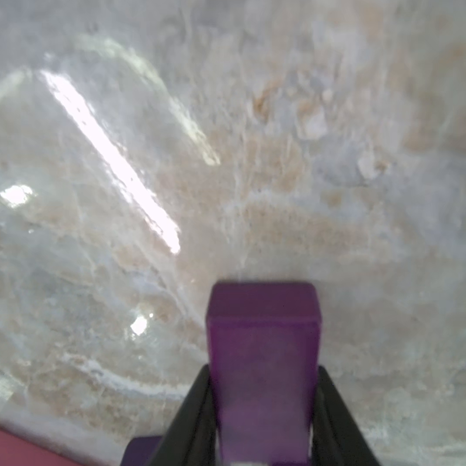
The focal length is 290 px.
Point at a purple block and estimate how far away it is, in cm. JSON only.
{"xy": [264, 317], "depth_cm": 7.3}
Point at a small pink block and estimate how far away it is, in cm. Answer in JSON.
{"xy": [2, 453], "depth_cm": 10.7}
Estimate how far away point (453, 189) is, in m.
0.072
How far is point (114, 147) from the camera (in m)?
0.069
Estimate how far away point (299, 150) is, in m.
0.069
